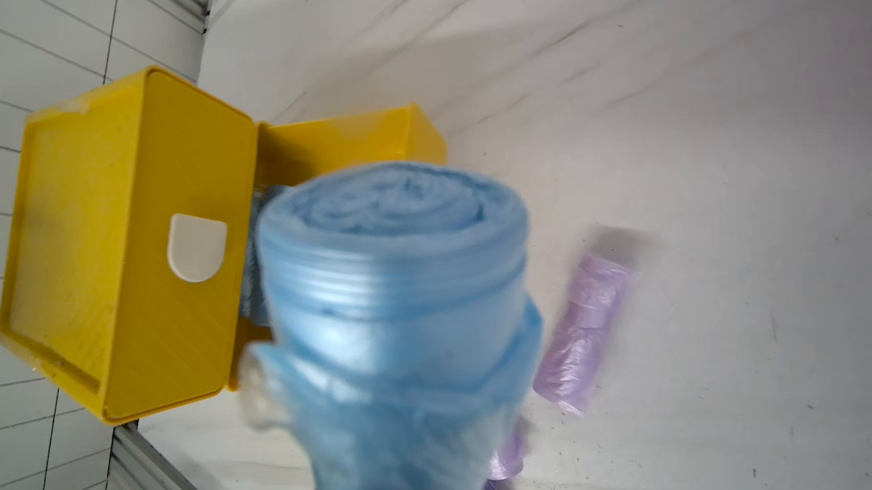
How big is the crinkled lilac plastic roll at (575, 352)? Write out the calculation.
Physical span ~ 10.1 cm
Edge pixels: (557, 403), (610, 260)
Span in the image = sqrt((610 - 557)**2 + (403 - 260)**2) = 153 px
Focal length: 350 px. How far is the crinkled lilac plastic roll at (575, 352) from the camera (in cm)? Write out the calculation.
Depth = focal length * physical span / span in the image = 350 * 10.1 / 153 = 23.1 cm
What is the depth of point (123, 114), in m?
0.211
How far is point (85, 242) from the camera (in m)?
0.225
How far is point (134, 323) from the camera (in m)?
0.193
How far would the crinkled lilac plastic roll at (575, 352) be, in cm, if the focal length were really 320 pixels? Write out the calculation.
Depth = focal length * physical span / span in the image = 320 * 10.1 / 153 = 21.1 cm
